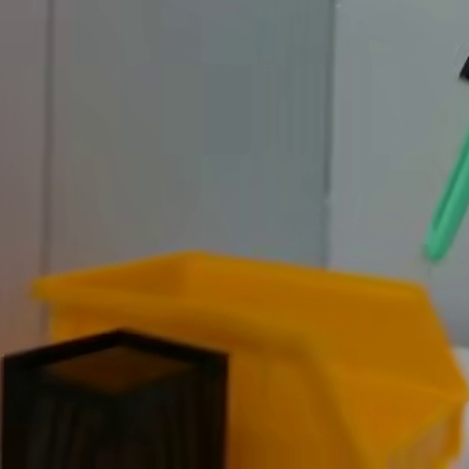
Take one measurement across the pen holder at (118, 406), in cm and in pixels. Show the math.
Real size ≈ 9.6 cm
Opposite edges: (0, 400), (226, 400)
Size in the image = 226 - 0 = 226 px
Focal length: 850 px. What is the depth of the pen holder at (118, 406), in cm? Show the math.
Depth = focal length · real size / size in the image = 850 · 9.6 / 226 = 36.1 cm
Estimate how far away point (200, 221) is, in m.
0.735
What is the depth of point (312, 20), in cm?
90.5
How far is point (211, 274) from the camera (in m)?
0.590
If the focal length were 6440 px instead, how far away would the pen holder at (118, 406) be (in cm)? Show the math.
Depth = focal length · real size / size in the image = 6440 · 9.6 / 226 = 273.6 cm
